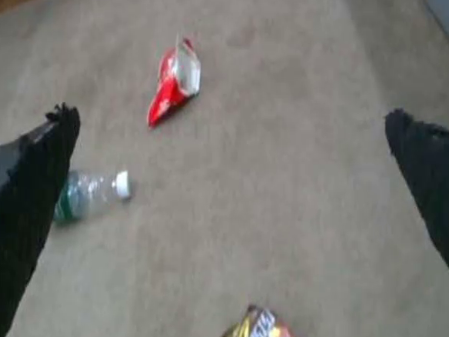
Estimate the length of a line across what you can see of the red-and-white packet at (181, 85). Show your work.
Physical span ~ 7.9 cm
Edge pixels: (158, 80), (198, 89)
Apparent span = sqrt((198 - 158)**2 + (89 - 80)**2) = 41 px
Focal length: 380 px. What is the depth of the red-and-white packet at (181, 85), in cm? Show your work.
Distance from the camera = focal length * physical span / apparent span = 380 * 7.9 / 41 = 73.2 cm
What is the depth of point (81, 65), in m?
0.912
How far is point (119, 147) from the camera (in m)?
0.693
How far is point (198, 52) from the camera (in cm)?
78.7
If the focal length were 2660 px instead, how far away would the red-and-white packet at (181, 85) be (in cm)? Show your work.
Distance from the camera = focal length * physical span / apparent span = 2660 * 7.9 / 41 = 512.5 cm
